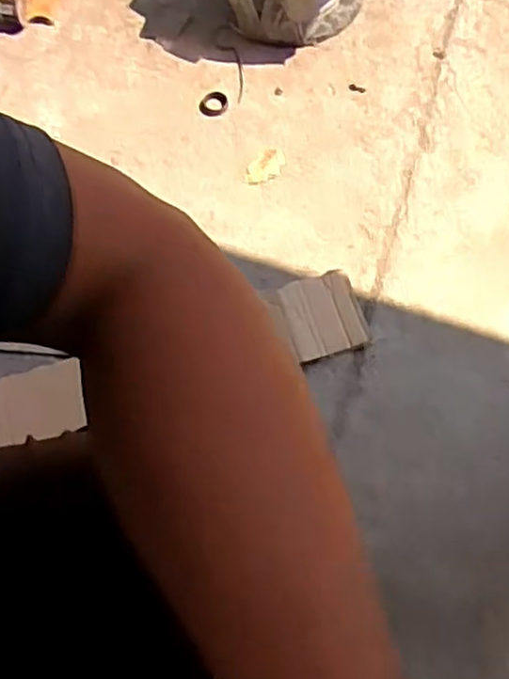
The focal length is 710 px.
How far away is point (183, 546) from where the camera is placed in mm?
262

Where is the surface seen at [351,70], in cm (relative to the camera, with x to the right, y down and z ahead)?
(14.2, -39.3, 103.2)

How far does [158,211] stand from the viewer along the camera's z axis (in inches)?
11.67

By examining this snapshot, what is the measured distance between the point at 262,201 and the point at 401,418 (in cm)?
32.9

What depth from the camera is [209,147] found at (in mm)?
955

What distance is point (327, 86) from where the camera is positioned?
3.316ft

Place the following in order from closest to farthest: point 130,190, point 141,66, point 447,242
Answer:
point 130,190 < point 447,242 < point 141,66

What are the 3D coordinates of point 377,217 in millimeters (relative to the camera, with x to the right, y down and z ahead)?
(158, -156, 907)

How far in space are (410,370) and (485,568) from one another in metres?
0.229

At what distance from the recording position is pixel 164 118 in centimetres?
98.1

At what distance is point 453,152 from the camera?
3.109 feet

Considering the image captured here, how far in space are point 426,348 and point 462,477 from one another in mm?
152

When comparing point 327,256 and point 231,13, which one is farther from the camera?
point 231,13

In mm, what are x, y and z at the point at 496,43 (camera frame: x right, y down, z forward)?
(367, -449, 1064)

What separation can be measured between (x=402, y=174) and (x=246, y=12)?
0.322m

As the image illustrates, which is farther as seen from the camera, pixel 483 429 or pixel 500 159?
pixel 500 159

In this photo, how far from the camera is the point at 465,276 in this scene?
0.875 m

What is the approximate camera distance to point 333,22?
104.4 centimetres

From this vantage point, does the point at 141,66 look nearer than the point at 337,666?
No

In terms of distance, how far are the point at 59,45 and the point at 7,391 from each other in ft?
1.628

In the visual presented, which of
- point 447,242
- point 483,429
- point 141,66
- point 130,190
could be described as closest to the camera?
point 130,190

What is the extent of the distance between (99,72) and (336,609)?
3.011 feet

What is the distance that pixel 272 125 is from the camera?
0.971m
